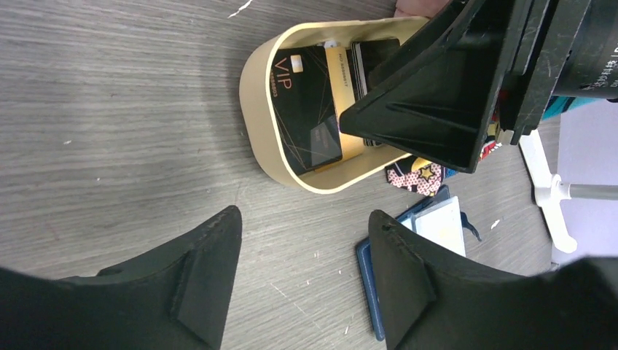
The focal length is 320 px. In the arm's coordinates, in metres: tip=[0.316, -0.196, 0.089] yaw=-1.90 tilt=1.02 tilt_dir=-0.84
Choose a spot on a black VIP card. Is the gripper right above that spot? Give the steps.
Black VIP card: pixel (301, 92)
Spot straight below the gripper: (236, 201)
Error right in the picture ≈ 0.040 m
Error up in the picture ≈ 0.074 m
Picture right, in the arm's axes = (cos(yaw), sin(yaw)) = (cos(-1.90), sin(-1.90)) = (-0.323, -0.946)
Picture up, in the arm's axes = (-sin(yaw), cos(yaw)) = (0.946, -0.323)
Move = error right × picture right + error up × picture up = 0.040 × (-0.323, -0.946) + 0.074 × (0.946, -0.323) = (0.057, -0.062) m
New position = tip + move = (0.316, -0.196) + (0.057, -0.062) = (0.373, -0.258) m
Distance to move = √(0.057² + (-0.062)²) = 0.084 m
Lined up (within 0.02 m)? 0.084 ≥ 0.02, so no
